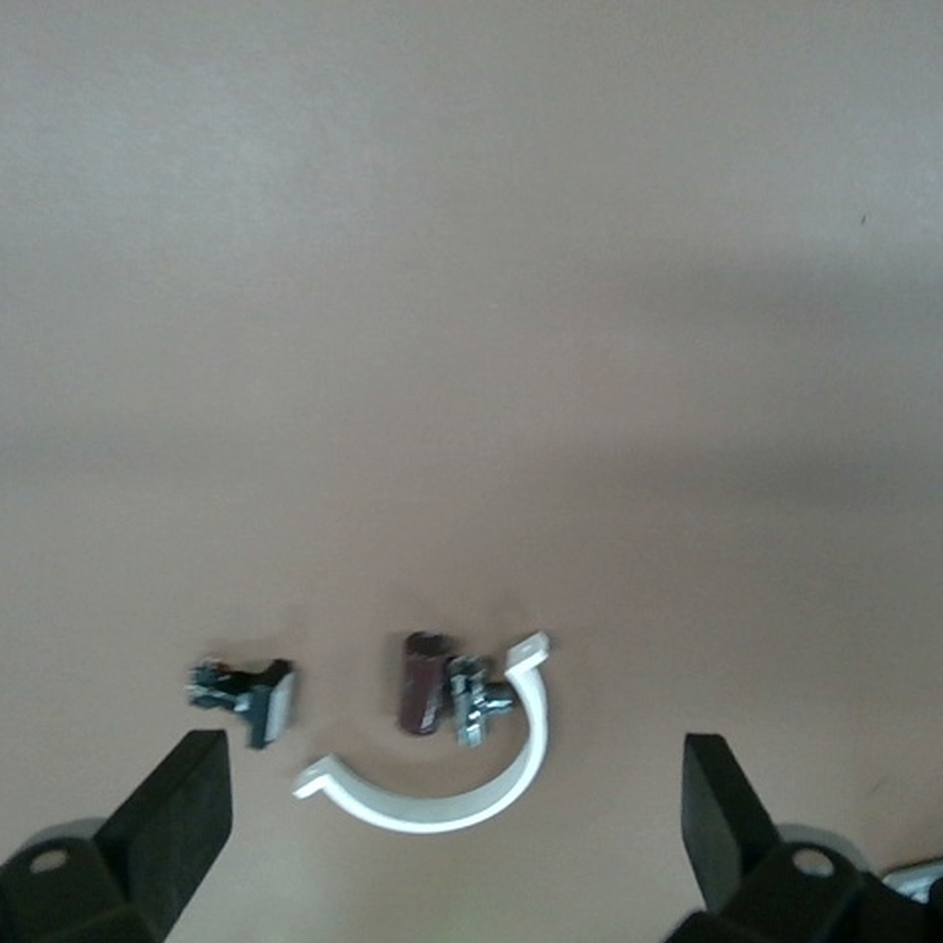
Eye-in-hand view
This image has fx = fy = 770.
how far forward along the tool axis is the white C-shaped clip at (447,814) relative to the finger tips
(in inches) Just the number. 13.8
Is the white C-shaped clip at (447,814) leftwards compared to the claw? Yes
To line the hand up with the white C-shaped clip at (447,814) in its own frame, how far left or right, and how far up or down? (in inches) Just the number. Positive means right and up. -1.2, -7.8
